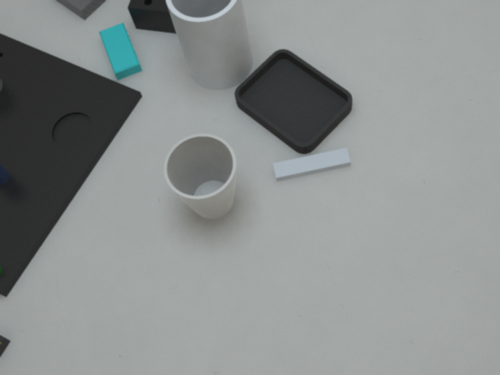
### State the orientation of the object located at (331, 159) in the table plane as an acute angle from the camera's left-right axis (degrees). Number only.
10

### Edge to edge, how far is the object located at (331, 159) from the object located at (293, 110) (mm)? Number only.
6

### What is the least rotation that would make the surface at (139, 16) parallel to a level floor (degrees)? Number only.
90

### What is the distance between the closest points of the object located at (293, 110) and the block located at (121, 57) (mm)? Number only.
99

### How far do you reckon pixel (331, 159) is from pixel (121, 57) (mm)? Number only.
226

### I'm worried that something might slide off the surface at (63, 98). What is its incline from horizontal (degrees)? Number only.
0

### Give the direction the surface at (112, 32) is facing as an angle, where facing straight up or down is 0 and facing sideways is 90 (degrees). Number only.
0

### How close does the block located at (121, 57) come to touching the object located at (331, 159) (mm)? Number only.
166

